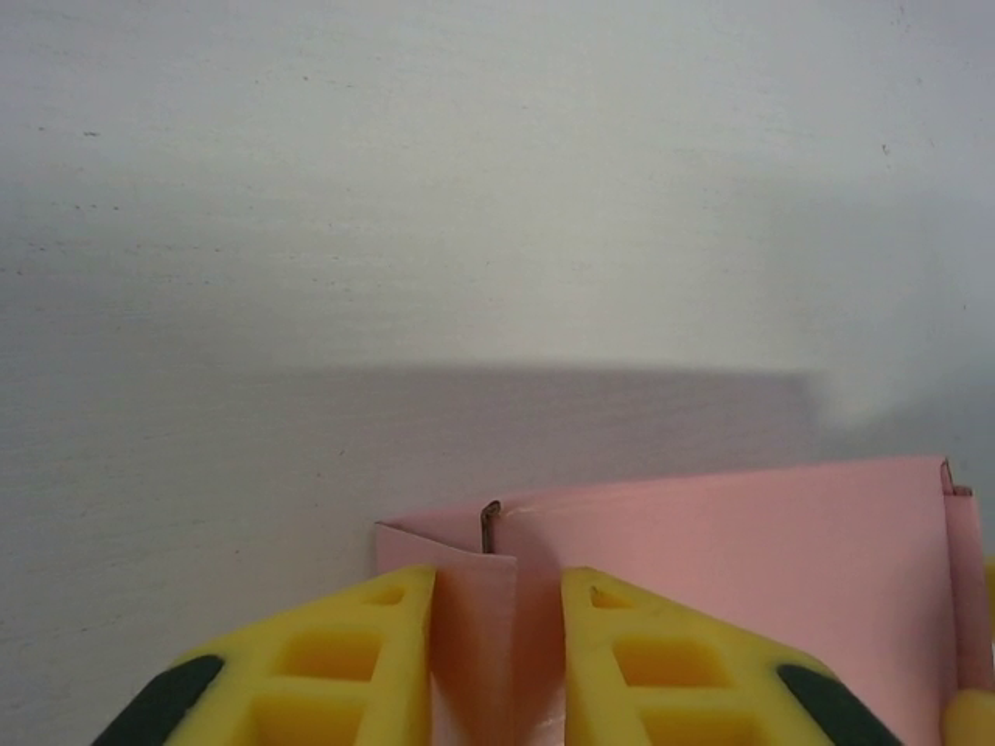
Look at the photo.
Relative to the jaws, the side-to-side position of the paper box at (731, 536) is 41 millimeters right.
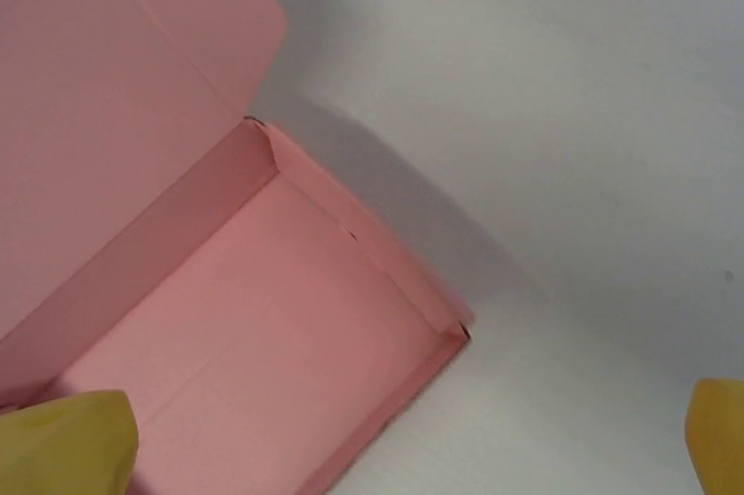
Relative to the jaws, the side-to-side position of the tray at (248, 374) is 61 millimeters left.
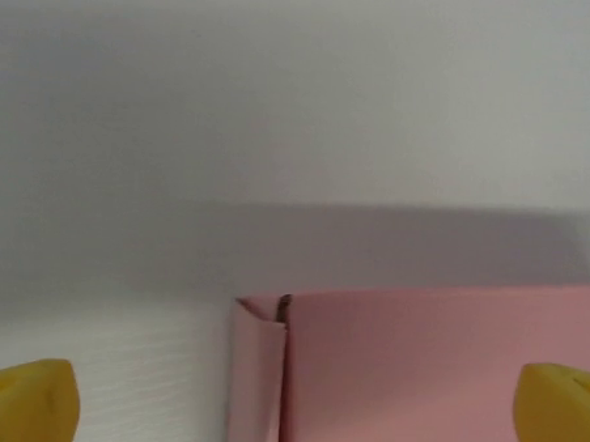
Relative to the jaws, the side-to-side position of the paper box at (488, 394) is 49 millimeters right.
